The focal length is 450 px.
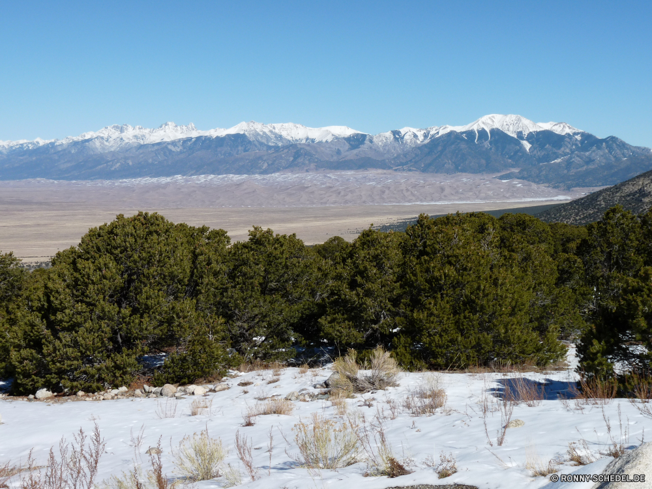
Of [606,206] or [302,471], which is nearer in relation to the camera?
[302,471]

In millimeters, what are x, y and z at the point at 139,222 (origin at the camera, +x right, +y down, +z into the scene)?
(-5998, -701, 14445)

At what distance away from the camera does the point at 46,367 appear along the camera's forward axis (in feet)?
40.8

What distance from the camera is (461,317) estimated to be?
13.3m

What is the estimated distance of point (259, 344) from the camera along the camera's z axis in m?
16.0

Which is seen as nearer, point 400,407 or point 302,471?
point 302,471

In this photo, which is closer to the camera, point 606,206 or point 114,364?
point 114,364

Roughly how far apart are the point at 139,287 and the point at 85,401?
3377 millimetres

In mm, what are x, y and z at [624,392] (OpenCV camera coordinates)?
(5436, 2697, 8180)

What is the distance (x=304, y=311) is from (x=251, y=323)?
7.94 ft

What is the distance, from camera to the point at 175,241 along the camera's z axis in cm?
1484

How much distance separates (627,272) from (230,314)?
17854 millimetres

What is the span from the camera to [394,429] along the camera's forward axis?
22.9ft

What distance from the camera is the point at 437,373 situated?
11.5 metres

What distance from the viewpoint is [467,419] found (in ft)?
23.0

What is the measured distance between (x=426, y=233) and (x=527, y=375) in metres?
7.53

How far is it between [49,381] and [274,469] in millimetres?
9718

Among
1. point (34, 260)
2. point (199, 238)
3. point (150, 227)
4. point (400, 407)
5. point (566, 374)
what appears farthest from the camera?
point (34, 260)

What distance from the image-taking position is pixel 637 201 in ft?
222

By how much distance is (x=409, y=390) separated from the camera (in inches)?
370

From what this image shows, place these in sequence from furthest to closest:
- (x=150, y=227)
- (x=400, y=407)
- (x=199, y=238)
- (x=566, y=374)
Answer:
(x=199, y=238) > (x=150, y=227) > (x=566, y=374) > (x=400, y=407)

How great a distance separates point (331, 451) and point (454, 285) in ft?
31.4

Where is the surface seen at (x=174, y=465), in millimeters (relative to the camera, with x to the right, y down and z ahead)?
(-2051, 2986, 6086)
